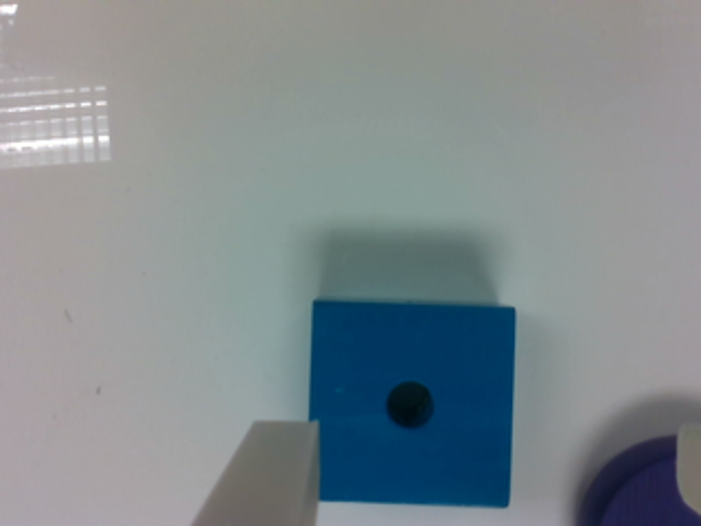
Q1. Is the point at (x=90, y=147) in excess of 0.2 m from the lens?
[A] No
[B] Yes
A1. B

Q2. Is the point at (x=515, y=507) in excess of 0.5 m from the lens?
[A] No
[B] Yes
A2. A

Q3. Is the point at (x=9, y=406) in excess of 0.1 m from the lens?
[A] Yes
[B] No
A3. A

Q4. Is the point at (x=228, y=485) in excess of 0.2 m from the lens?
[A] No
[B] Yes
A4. A

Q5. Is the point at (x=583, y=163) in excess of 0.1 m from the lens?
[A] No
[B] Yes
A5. B

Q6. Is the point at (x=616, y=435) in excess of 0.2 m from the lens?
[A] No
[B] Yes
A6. B

